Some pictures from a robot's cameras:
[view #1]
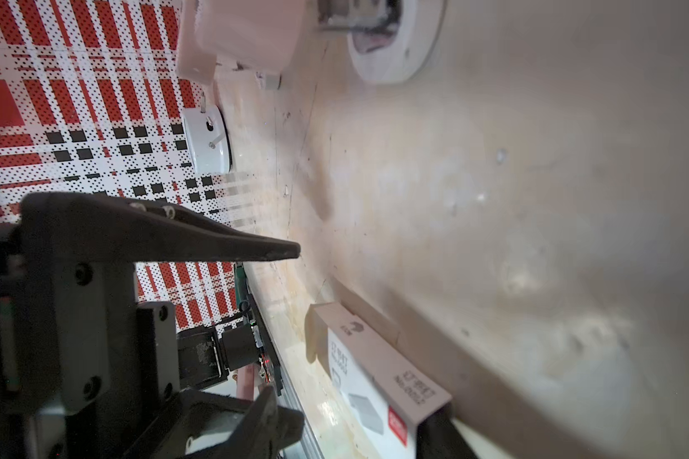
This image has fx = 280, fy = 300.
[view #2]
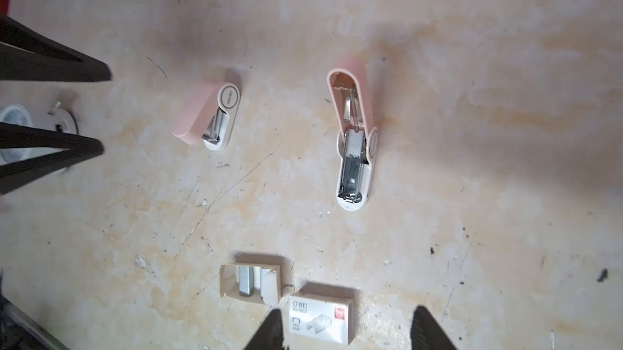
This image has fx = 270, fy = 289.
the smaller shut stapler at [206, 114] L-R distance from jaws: 12.5 cm to the left
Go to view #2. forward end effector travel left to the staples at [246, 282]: 12.7 cm
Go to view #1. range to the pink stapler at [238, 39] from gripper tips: 9.7 cm
